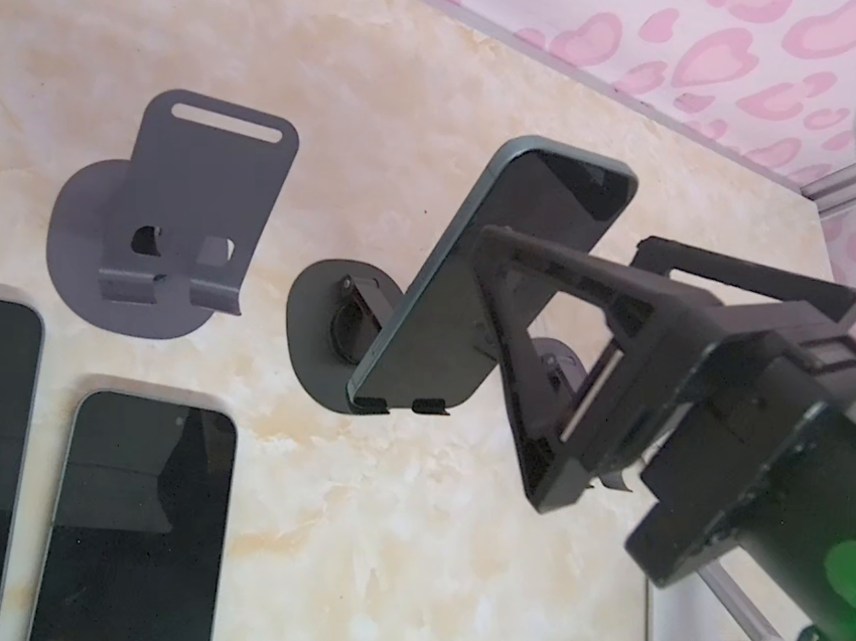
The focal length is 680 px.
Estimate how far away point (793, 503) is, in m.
0.17
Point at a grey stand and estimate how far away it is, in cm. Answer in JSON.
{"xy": [157, 226], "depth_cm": 26.7}
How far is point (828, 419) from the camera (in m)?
0.16
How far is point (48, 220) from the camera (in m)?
0.30
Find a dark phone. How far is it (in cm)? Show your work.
Position in the image: (130, 574)
Edge pixels: (36, 597), (212, 621)
Span in the image = √((212 − 36)² + (621 − 597)²) = 178 px
Real span ≈ 6.9 cm
Distance from the camera = focal length × real span ÷ span in the image = 680 × 6.9 ÷ 178 = 26.4 cm
